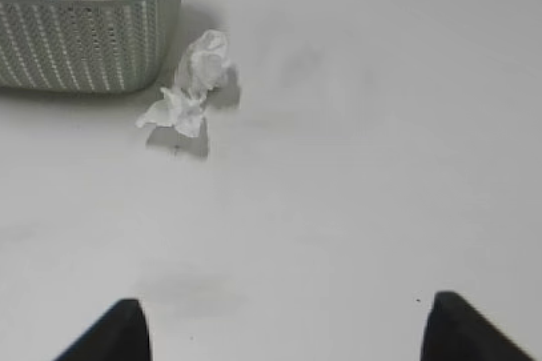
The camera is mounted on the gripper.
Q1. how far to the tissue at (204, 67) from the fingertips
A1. The straight-line distance between the gripper tips and the tissue at (204, 67) is 37.1 centimeters.

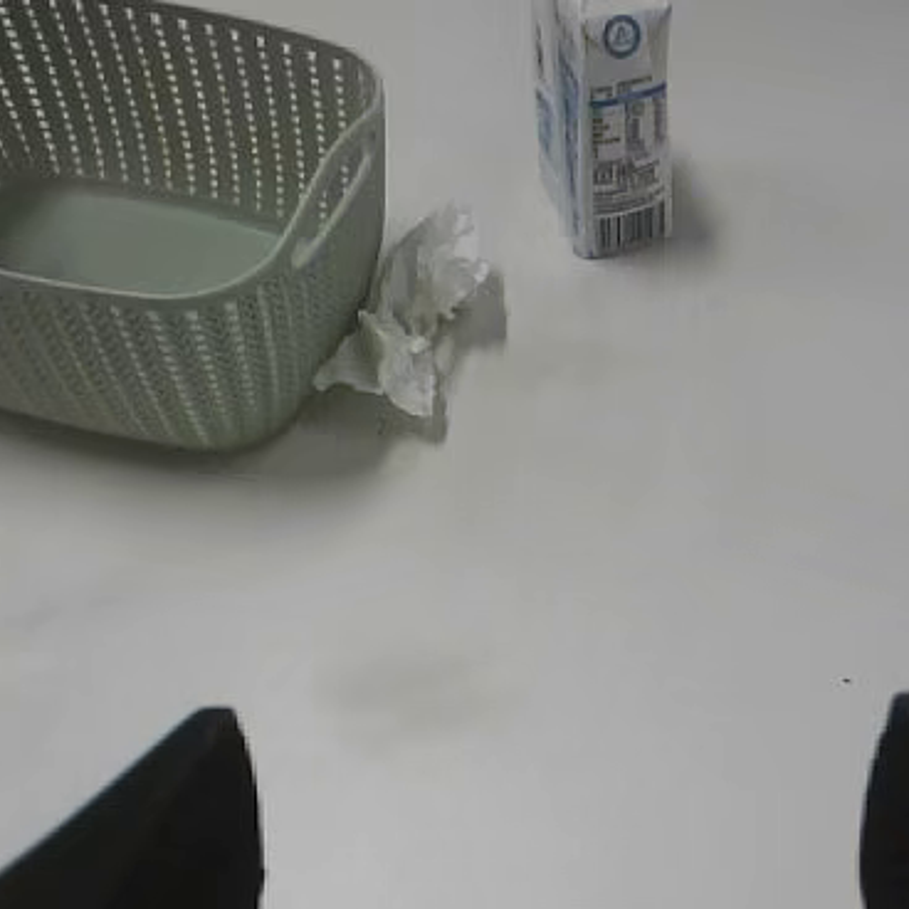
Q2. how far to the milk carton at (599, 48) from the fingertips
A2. The straight-line distance between the gripper tips and the milk carton at (599, 48) is 36.8 centimeters.

